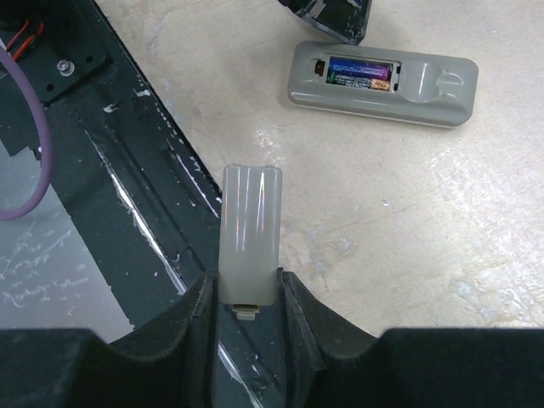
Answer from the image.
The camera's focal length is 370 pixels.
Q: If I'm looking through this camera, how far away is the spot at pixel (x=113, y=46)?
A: Approx. 30.7 cm.
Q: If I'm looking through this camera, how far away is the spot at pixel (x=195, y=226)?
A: Approx. 28.3 cm.
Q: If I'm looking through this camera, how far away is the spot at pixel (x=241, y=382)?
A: Approx. 26.4 cm.
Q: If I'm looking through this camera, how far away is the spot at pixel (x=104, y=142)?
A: Approx. 29.5 cm.
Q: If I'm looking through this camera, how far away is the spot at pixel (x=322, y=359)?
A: Approx. 6.1 cm.
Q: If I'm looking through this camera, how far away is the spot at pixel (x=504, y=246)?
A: Approx. 26.8 cm.
